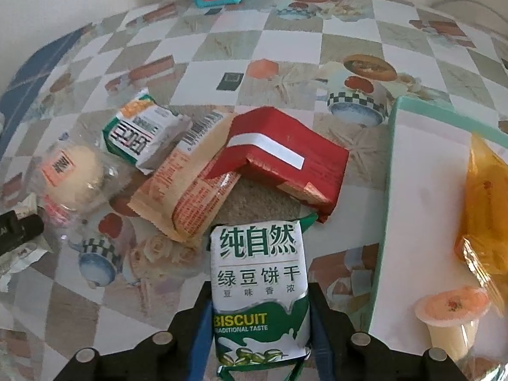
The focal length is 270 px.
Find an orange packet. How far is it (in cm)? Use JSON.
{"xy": [178, 198], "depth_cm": 15.4}
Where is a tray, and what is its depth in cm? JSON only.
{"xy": [419, 264], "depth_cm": 14.8}
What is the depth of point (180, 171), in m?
0.16
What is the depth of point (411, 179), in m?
0.17
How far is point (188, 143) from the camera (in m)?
0.16
